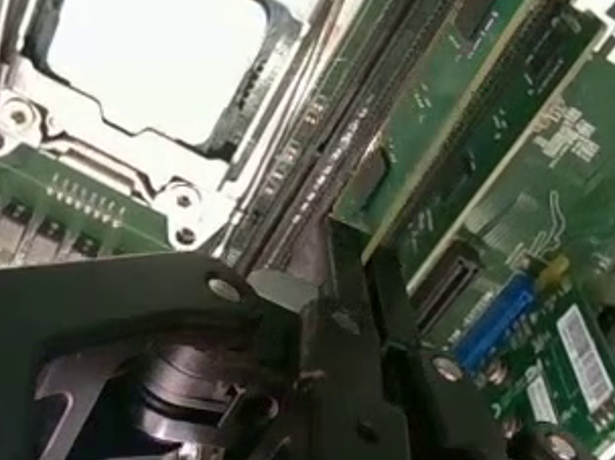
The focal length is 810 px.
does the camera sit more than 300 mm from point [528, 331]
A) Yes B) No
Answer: B
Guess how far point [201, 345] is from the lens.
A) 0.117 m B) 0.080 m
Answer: A
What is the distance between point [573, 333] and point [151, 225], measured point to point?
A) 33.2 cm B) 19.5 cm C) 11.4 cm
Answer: C
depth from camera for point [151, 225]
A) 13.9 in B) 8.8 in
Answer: B
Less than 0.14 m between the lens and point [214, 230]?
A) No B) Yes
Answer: A
